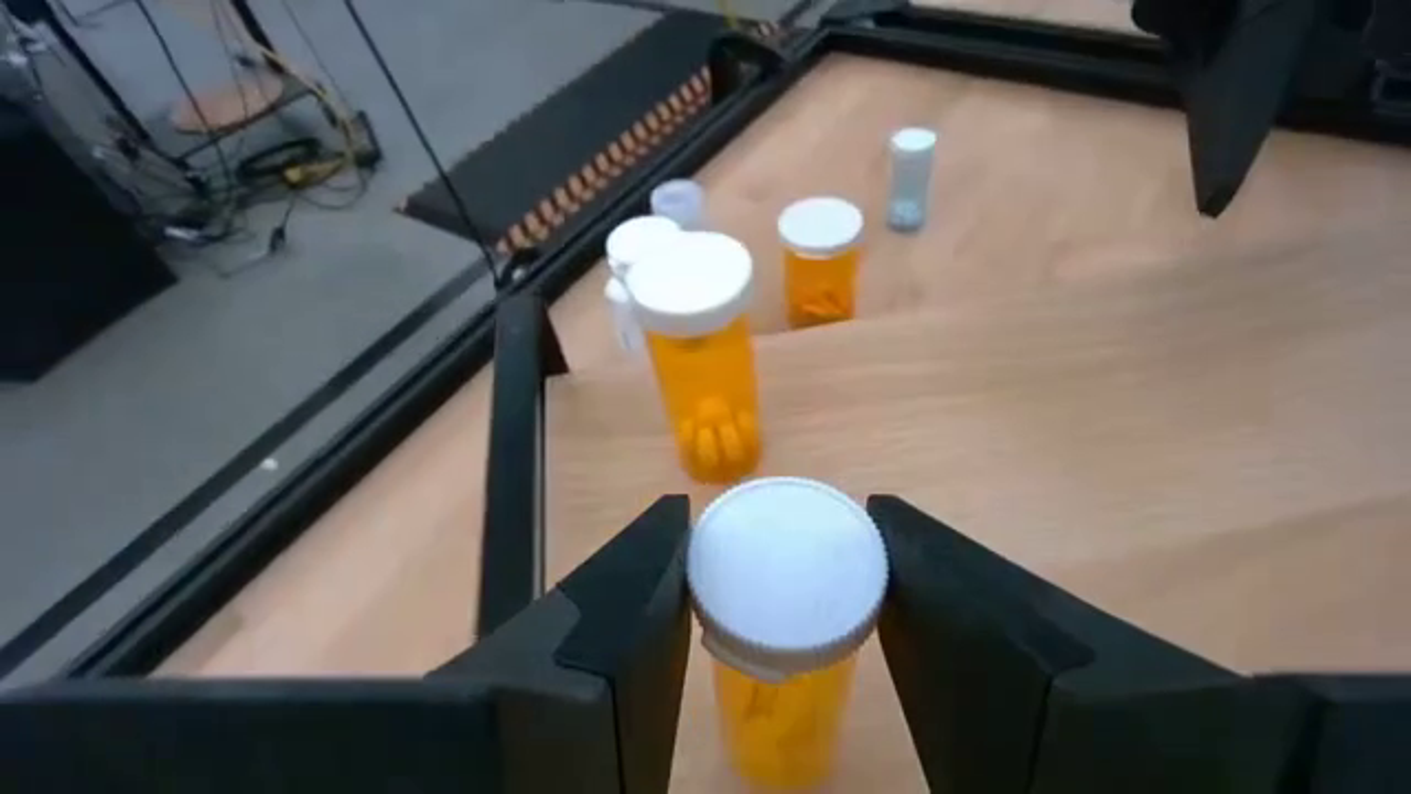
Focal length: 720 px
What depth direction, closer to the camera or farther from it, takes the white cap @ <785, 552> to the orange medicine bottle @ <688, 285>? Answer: farther
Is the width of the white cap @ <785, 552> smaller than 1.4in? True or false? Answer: True
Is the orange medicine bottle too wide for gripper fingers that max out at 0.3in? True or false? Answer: True
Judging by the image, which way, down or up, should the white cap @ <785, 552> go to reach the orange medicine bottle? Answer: up
